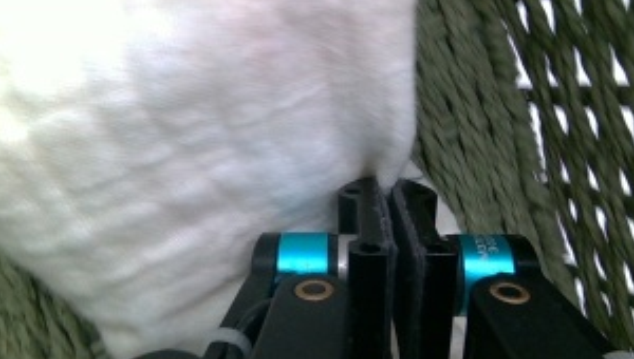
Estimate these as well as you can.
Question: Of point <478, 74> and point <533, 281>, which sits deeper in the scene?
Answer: point <478, 74>

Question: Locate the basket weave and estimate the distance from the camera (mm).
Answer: <630, 100>, 89 mm

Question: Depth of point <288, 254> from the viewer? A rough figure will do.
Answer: 82 mm

